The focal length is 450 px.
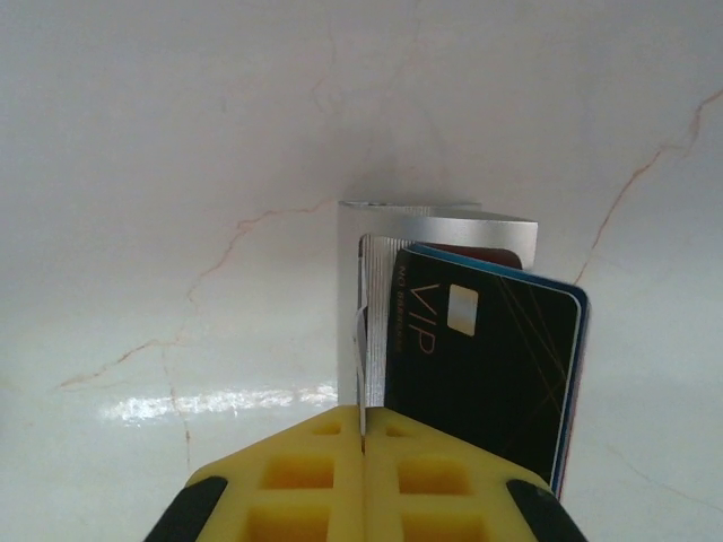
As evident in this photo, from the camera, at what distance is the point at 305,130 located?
129 millimetres

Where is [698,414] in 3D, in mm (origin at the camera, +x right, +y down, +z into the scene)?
(120, 51, 155)

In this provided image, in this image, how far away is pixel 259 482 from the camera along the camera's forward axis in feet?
0.209

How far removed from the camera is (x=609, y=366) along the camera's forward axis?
0.150 meters

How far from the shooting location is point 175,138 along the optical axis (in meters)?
0.129

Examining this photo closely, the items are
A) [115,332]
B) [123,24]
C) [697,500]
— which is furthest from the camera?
[697,500]

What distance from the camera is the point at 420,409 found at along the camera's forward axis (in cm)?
10.4

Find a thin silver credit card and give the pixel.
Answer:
(362, 361)

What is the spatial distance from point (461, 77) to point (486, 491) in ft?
0.359

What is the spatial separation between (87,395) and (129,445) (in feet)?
0.073

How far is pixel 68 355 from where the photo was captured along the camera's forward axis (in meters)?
0.143

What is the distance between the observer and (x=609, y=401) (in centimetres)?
15.3

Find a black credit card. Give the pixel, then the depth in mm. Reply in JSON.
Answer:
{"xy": [486, 349], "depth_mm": 89}

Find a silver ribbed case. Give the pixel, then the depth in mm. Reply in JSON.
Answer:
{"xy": [441, 220], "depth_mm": 101}

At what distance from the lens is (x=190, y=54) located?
12.4 cm

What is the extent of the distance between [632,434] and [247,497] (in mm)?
151

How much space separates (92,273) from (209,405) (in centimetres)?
5.7

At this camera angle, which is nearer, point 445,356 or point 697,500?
point 445,356

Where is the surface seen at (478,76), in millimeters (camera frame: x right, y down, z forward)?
(34, -56, 127)

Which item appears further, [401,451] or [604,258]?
[604,258]
